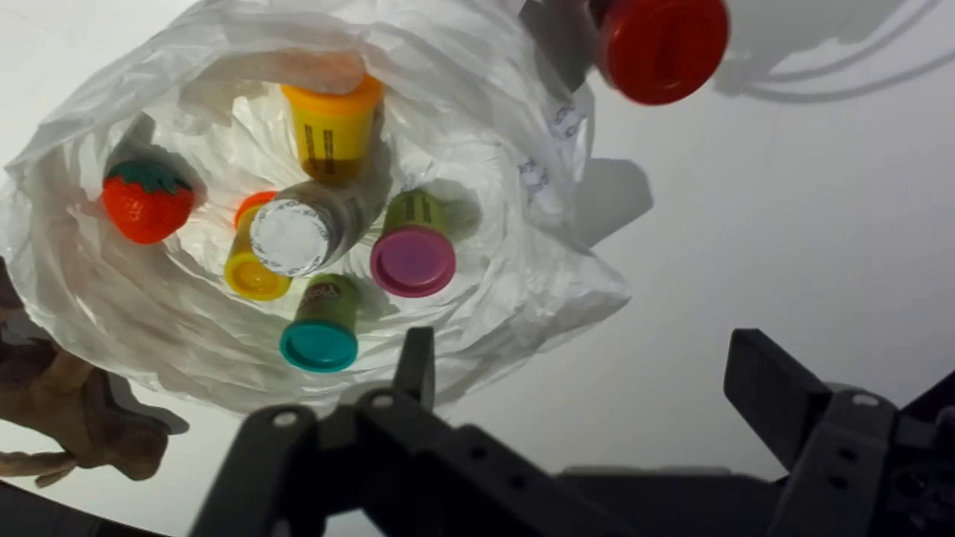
The overall length of the pink-lidded cup located at x=413, y=260 works out to 6.5cm.
The real-world distance between the pink-lidded cup located at x=413, y=260 and the red strawberry located at x=148, y=206 is approximately 14.9cm.
The red strawberry is approximately 4.5cm in width.
The width of the pink-lidded cup located at x=413, y=260 is 4.4cm.
